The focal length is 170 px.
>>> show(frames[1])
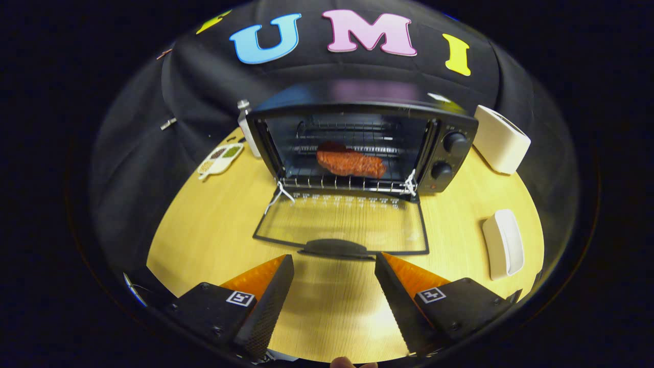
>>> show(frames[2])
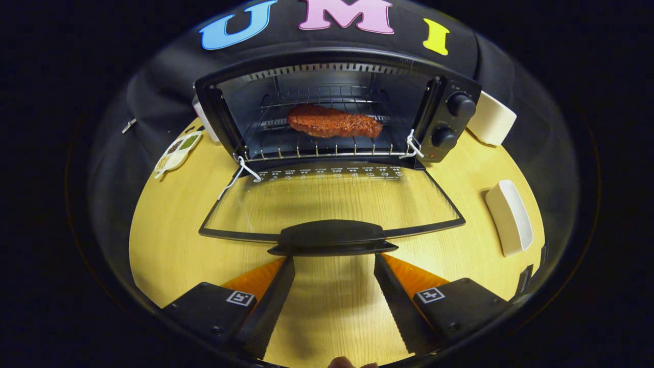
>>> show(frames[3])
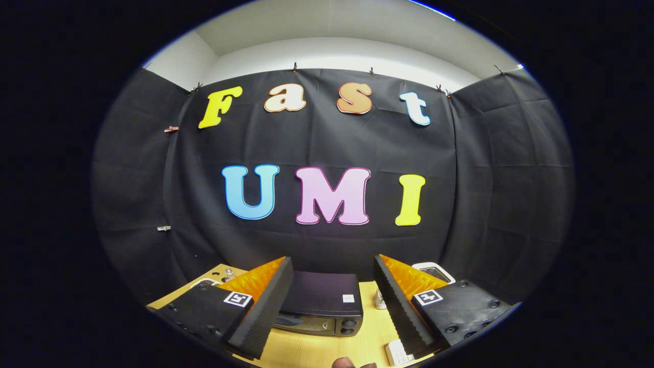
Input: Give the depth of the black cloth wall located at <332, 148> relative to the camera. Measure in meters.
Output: ~0.802 m
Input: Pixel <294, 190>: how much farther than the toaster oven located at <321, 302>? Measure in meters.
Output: ~0.456 m
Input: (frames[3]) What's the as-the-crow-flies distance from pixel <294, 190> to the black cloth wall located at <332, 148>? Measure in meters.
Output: ~0.299 m
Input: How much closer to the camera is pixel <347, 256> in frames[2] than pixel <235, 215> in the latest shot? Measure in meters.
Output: 0.611 m
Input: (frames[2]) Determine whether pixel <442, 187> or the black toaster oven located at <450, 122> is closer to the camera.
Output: The black toaster oven located at <450, 122>
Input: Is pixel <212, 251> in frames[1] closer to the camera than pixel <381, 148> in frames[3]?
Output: Yes
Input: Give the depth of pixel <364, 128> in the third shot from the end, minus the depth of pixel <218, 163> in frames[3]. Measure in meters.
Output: -0.403 m
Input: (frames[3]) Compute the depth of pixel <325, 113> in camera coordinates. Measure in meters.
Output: ~0.809 m
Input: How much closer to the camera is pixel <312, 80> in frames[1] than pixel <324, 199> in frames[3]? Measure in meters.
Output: 0.250 m
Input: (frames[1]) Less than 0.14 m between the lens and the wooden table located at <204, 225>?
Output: No
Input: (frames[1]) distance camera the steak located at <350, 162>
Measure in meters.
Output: ~0.236 m
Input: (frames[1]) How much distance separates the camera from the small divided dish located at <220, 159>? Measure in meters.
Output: ~0.454 m
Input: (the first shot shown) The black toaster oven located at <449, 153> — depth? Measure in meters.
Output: ~0.191 m
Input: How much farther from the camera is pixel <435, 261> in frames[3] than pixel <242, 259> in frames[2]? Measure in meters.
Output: 0.610 m
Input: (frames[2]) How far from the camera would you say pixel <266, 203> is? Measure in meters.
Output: ~0.223 m
